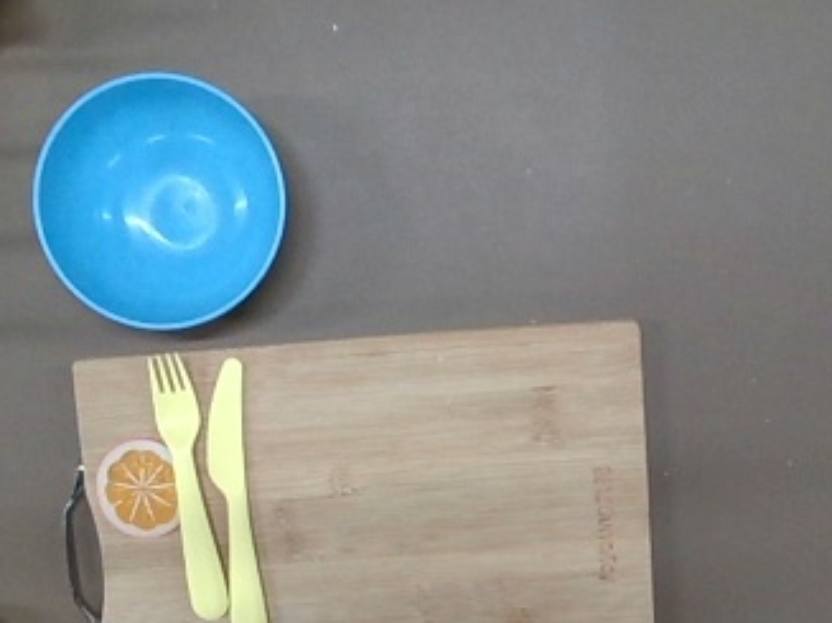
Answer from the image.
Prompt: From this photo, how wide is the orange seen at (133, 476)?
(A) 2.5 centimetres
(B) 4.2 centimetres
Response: (B)

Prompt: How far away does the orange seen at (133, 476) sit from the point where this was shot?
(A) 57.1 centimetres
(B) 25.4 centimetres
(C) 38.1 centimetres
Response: (A)

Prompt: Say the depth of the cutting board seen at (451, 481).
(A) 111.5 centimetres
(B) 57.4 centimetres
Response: (B)

